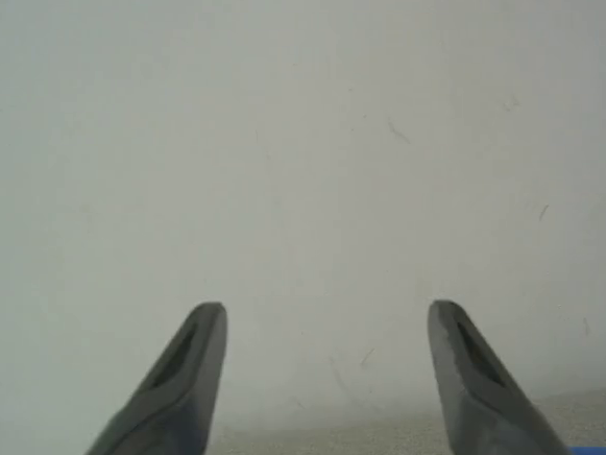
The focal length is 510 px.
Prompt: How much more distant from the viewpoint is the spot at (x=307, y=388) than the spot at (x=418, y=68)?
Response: About 12.7 cm.

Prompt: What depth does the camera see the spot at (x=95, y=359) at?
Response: It's 57.9 cm away.

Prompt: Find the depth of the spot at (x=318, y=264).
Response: 49.8 cm.

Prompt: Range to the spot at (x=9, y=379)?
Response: The spot at (x=9, y=379) sits about 60.6 cm away.

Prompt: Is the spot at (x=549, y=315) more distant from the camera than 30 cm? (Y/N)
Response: Y

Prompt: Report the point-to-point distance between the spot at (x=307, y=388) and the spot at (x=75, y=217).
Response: About 29.4 cm apart.

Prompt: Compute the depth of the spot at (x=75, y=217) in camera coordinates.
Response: 52.3 cm, roughly.

